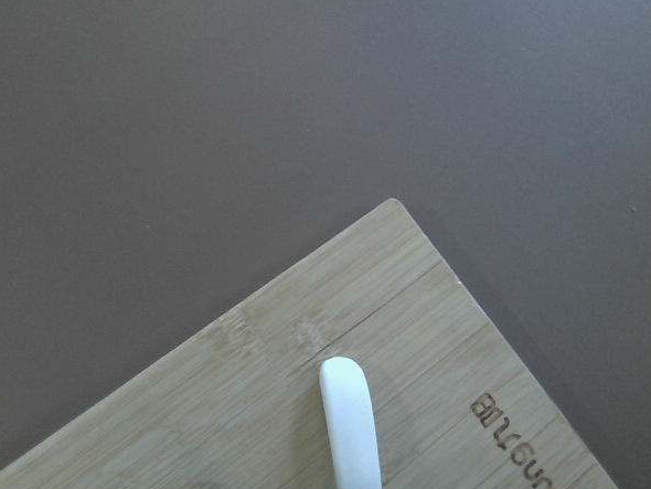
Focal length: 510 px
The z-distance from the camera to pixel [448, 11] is 0.253 m.
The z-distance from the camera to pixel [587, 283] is 0.232 m.
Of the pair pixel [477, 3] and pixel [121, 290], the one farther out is pixel [477, 3].
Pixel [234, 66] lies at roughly 0.236 m from the camera.
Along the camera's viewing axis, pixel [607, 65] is 0.255 m out.
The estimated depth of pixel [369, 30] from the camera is 0.246 m.
